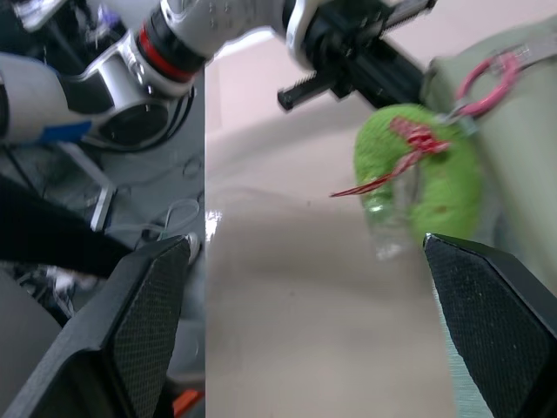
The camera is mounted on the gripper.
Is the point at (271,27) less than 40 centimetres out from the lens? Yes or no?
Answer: yes
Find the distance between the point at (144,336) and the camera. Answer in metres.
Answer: around 0.068 metres
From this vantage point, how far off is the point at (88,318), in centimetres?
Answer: around 6.2 centimetres
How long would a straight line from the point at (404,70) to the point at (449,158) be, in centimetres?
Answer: around 8.9 centimetres
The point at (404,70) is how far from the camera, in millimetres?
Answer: around 209 millimetres
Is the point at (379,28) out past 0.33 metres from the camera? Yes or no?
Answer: no
